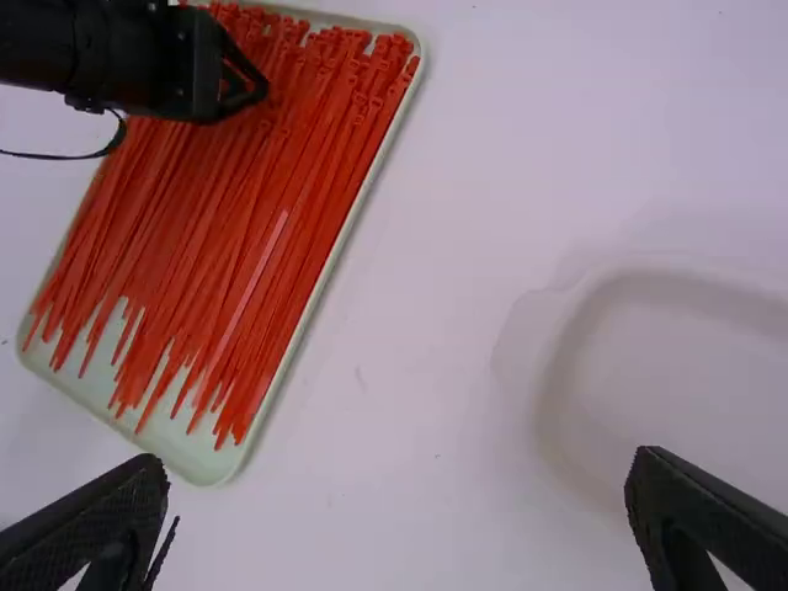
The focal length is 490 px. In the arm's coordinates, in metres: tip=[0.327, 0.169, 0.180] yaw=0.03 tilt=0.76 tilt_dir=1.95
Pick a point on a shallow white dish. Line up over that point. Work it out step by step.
Shallow white dish: at (530, 357)
Going straight down, the gripper lands at: (508, 441)
Gap right in the image ≈ 0.018 m
Gap up in the image ≈ 0.044 m
Image right, in the arm's axes = (cos(yaw), sin(yaw)) = (cos(0.03), sin(0.03)) = (1.000, 0.030)
Image up, in the arm's axes = (-sin(yaw), cos(yaw)) = (-0.030, 1.000)
Move = gap right * image right + gap up * image up = 0.018 * (1.000, 0.030) + 0.044 * (-0.030, 1.000) = (0.017, 0.045) m
Target = tip + move = (0.327, 0.169) + (0.017, 0.045) = (0.344, 0.214) m
Distance to move = sqrt(0.017^2 + 0.045^2) = 0.048 m
Lined up to begin with (within 0.02 m)? 0.048 >= 0.02, so no
